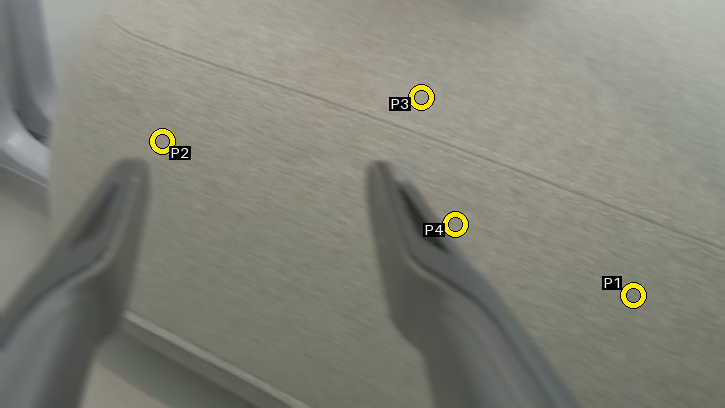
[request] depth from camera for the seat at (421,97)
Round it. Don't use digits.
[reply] Thirty-one centimetres.
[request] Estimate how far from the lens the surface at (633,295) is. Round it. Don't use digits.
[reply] Twenty-nine centimetres.
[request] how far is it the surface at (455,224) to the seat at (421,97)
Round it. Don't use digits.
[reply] Seven centimetres.
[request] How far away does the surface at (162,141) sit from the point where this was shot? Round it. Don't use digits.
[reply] Thirty-one centimetres.
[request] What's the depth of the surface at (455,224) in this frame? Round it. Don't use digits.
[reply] Twenty-nine centimetres.
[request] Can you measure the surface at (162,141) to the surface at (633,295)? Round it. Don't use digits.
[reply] Twenty-five centimetres.
